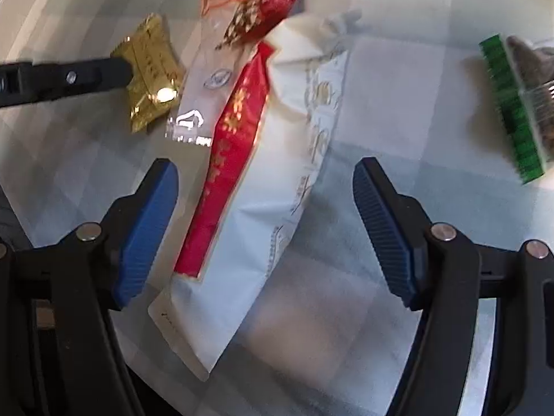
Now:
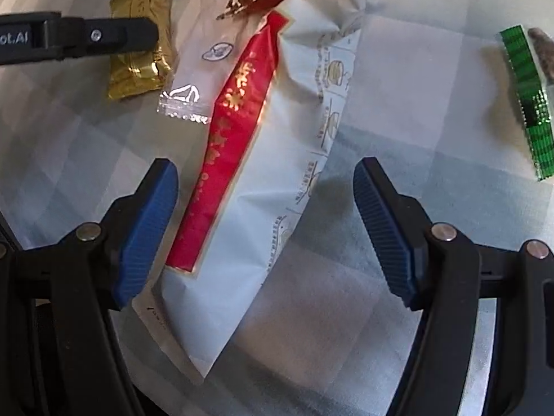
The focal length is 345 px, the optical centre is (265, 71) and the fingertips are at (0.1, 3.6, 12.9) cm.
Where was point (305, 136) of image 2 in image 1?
[297, 152]
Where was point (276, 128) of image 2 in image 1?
[271, 146]
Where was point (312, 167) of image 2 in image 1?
[305, 181]
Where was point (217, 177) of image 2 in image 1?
[218, 192]
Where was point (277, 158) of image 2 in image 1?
[272, 173]
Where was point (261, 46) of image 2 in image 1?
[253, 73]
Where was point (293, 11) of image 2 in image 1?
[280, 40]
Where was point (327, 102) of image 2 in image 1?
[316, 121]
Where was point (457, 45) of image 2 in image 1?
[440, 58]
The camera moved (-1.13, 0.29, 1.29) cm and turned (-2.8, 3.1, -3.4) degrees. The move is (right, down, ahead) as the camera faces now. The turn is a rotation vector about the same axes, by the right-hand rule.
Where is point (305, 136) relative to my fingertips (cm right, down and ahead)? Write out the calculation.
In image 1: (297, 152)
Lens distortion: small
Corrected for the turn = (297, 152) rotated by (2.8, -3.1, 3.4) degrees = (274, 135)
Parallax in x = 274 - 305 = -31 px
Pixels from centre = 274 - 265 = 9 px
Depth = (focal length * move right - pixels from centre * move ahead) / parallax = (345 * (-1.13) - 9 * 1.29) / (-31) = (-389.85 - 11.61) / (-31) = -401.46 / (-31) = 13.0 cm
Right of the camera = (x - centre x) * depth / focal length = (305 - 265) * 13.0 / 345 = 1.5 cm
Down from the camera = (y - centre y) * depth / focal length = (136 - 71) * 13.0 / 345 = 2.4 cm
Offset = (right, down, depth) - fingertips = (1.5, 2.4, 13.0) - (0.1, 3.6, 12.9) = (1.4, -1.2, 0.1) cm
If I closed now, would that point be between the fingertips? maybe
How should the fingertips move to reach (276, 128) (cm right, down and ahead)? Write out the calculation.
In image 1: (271, 146)
Lens distortion: small
Corrected for the turn = (271, 146) rotated by (2.8, -3.1, 3.4) degrees = (248, 128)
Parallax in x = 248 - 276 = -28 px
Pixels from centre = 248 - 265 = -17 px
Depth = (focal length * move right - pixels from centre * move ahead) / parallax = (345 * (-1.13) - (-17) * 1.29) / (-28) = (-389.85 - (-21.93)) / (-28) = -367.92 / (-28) = 13.1 cm
Right of the camera = (x - centre x) * depth / focal length = (276 - 265) * 13.1 / 345 = 0.4 cm
Down from the camera = (y - centre y) * depth / focal length = (128 - 71) * 13.1 / 345 = 2.2 cm
Offset = (right, down, depth) - fingertips = (0.4, 2.2, 13.1) - (0.1, 3.6, 12.9) = (0.3, -1.4, 0.2) cm
If I closed now, would that point be between the fingertips? maybe
